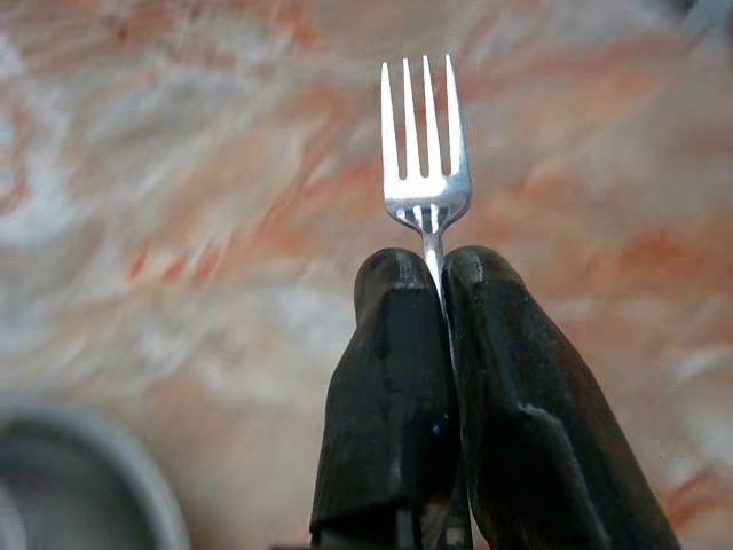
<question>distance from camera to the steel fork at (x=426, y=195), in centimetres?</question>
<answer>Estimated at 11.8 cm.</answer>
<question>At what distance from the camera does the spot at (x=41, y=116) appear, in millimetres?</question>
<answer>Depth: 389 mm.</answer>
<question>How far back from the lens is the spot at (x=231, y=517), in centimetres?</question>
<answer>Estimated at 16.8 cm.</answer>
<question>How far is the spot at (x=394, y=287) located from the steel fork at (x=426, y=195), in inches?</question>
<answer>Roughly 1.7 in in a straight line.</answer>
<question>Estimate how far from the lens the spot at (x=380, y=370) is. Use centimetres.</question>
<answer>Depth: 6.3 cm.</answer>
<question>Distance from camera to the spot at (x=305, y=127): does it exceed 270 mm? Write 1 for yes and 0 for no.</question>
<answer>1</answer>
